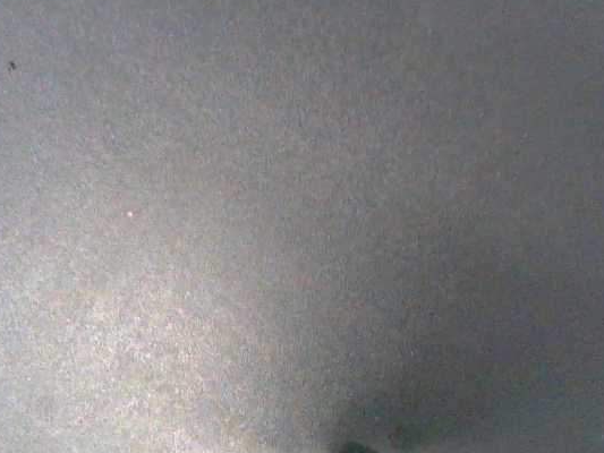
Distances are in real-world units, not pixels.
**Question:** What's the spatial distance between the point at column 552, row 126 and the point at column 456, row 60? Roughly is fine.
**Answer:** 0.03 meters

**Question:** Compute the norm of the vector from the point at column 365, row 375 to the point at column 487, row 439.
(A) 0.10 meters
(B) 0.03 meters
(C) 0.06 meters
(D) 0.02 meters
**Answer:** B

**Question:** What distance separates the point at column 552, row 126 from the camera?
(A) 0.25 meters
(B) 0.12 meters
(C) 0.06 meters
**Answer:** B

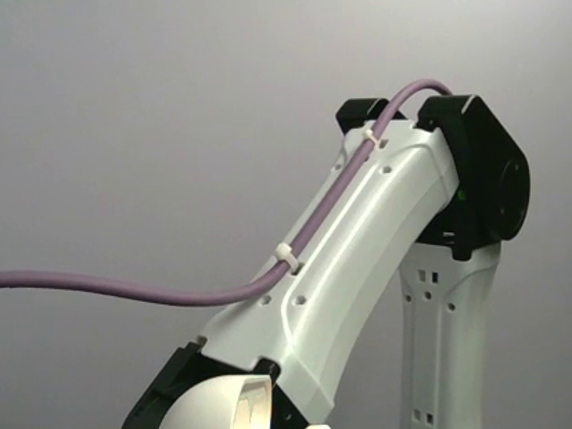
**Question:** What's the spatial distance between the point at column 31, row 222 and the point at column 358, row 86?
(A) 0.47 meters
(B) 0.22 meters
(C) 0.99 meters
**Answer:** A

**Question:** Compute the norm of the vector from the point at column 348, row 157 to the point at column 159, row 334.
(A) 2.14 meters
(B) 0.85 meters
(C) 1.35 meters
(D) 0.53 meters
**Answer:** D

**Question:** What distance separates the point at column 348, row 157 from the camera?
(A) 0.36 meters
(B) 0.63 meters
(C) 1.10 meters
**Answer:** A

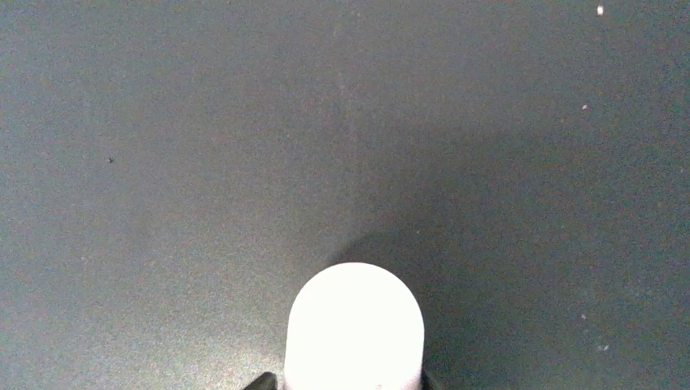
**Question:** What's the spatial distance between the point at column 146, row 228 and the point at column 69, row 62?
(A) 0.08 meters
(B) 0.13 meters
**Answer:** A

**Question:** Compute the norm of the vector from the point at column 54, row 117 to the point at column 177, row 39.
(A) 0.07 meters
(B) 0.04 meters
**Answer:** A

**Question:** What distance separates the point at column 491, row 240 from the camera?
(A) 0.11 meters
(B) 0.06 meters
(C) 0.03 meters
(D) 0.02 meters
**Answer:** A

